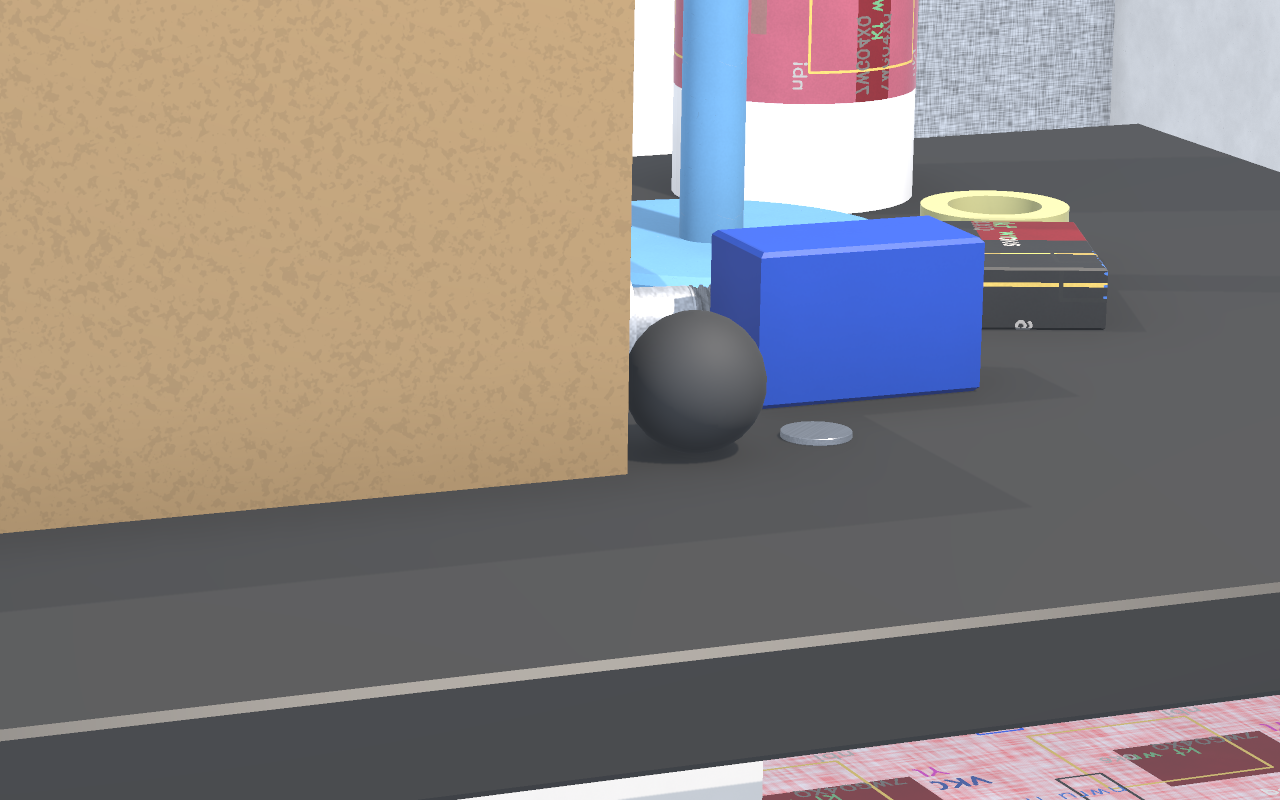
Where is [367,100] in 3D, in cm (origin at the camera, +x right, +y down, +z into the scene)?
(-7.1, -7.8, 108.6)

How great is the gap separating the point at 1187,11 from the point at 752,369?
403.9 centimetres

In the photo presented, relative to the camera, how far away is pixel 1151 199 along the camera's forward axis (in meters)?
1.524

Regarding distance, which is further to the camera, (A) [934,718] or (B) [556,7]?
(B) [556,7]

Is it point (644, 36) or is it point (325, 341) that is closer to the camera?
point (325, 341)

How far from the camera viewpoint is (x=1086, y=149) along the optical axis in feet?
5.306

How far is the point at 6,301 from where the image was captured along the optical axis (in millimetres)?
1060

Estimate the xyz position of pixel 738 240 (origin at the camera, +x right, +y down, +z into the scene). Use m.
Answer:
(0.029, -0.046, 1.218)

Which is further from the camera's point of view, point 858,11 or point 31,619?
point 858,11

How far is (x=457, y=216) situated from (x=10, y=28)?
13.2cm

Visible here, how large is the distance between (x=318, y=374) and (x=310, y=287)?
0.078 ft

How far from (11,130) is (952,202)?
45.5 cm

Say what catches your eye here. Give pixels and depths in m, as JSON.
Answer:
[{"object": "ball", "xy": [696, 381], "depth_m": 1.141}, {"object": "box", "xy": [1039, 276], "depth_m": 1.312}]

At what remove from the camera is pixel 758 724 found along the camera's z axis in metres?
0.998

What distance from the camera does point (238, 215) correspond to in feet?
3.542

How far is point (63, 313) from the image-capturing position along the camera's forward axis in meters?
1.067

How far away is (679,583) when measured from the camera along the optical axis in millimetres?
1041

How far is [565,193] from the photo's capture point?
111.4cm
